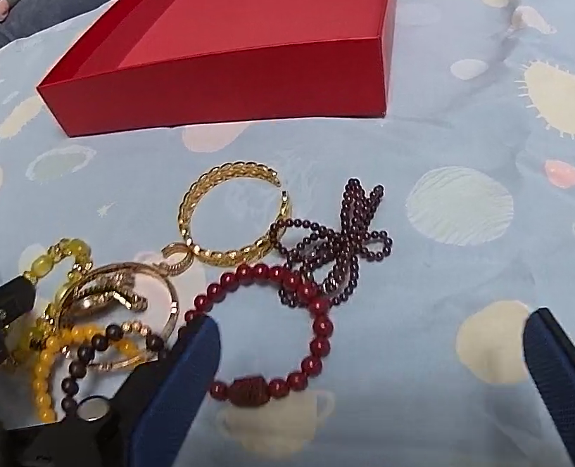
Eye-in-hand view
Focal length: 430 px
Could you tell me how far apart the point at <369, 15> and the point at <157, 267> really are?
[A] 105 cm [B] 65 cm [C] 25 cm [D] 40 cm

C

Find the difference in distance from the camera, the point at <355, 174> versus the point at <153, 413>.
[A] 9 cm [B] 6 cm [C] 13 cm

C

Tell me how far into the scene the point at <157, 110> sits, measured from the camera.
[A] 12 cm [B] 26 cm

B

